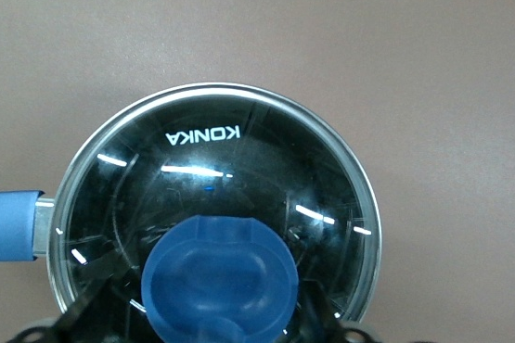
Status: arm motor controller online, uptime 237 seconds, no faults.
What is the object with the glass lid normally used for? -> It is normally used for cooking food on a stove.
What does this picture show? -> It shows a pan with a glass lid, a blue knob and a blue handle, seen from above on a plain brownish surface.
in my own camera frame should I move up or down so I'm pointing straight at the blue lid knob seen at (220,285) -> Should be up.
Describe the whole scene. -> A round pan covered by a clear glass lid sits on a plain brownish-grey surface, with bright reflections of lights on the glass. The lid has a blue knob and the word KONKA, which appears upside down, and a blue handle sticks out to the left. Dark gripper parts are visible along the bottom edge.
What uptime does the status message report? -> The reported uptime is 237 seconds.
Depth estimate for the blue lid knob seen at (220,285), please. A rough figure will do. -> 14 centimeters from the camera.
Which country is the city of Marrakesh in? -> Marrakesh is in Morocco.
